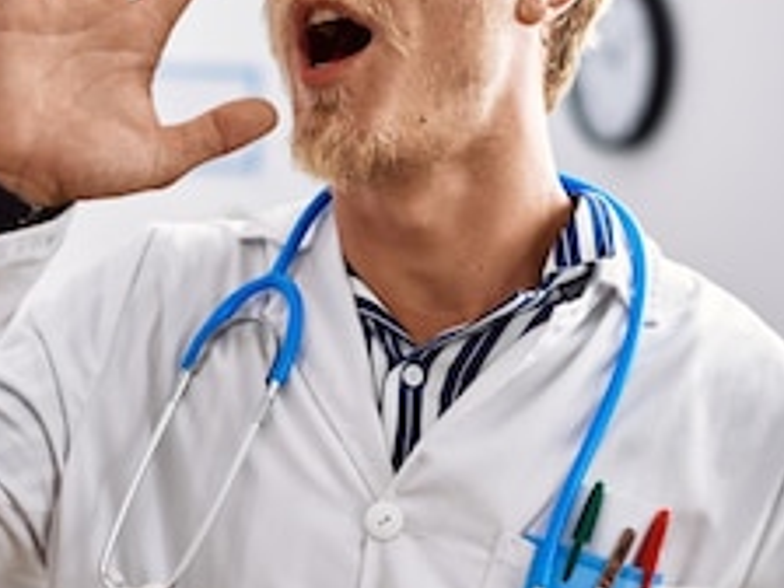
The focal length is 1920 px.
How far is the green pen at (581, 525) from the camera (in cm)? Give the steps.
Edges: (600, 482), (563, 580)
Physical size across the view: about 6.9 cm
Apparent size = sqrt((600 - 563)^2 + (580 - 482)^2) = 105 px
Depth = focal length * physical size / apparent size = 1920 * 6.9 / 105 = 126.2 cm
